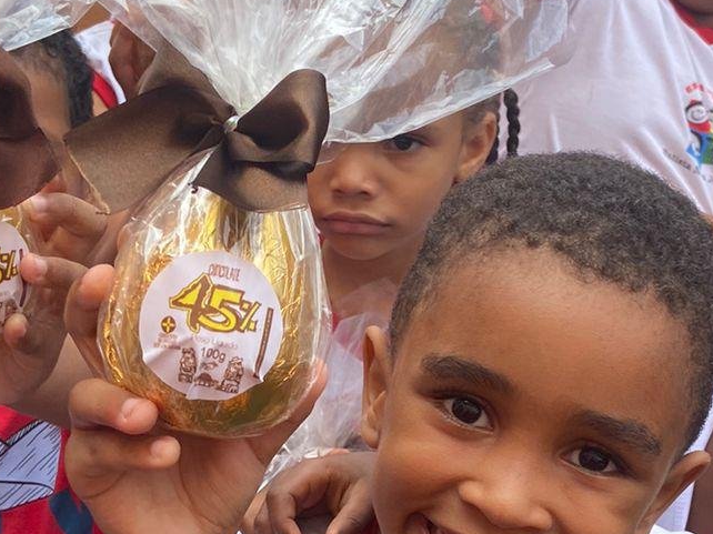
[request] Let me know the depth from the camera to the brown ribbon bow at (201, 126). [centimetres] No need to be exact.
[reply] The brown ribbon bow at (201, 126) sits about 76 cm away.
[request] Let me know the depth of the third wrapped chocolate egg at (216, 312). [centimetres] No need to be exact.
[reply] The third wrapped chocolate egg at (216, 312) sits about 72 cm away.
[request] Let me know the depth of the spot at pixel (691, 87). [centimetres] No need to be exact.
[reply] The spot at pixel (691, 87) sits about 150 cm away.
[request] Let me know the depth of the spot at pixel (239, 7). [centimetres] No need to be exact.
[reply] The spot at pixel (239, 7) sits about 80 cm away.
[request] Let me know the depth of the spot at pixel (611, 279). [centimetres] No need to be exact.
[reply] The spot at pixel (611, 279) sits about 84 cm away.
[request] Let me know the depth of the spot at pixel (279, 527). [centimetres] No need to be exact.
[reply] The spot at pixel (279, 527) sits about 89 cm away.
